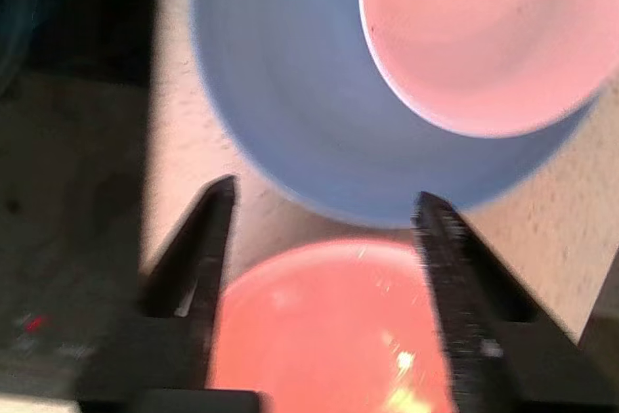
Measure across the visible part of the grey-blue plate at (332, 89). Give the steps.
Physical size ~ 18.2 cm
Edge pixels: (191, 9), (508, 189)
Apparent size = sqrt((508 - 191)**2 + (189 - 9)**2) = 365 px
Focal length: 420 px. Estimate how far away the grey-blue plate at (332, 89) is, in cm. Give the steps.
Distance = focal length * physical size / apparent size = 420 * 18.2 / 365 = 20.9 cm
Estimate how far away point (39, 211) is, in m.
0.255
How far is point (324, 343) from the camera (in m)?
0.275
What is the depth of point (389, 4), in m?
0.212
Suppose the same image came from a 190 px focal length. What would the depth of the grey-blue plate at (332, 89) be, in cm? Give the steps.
Distance = focal length * physical size / apparent size = 190 * 18.2 / 365 = 9.5 cm
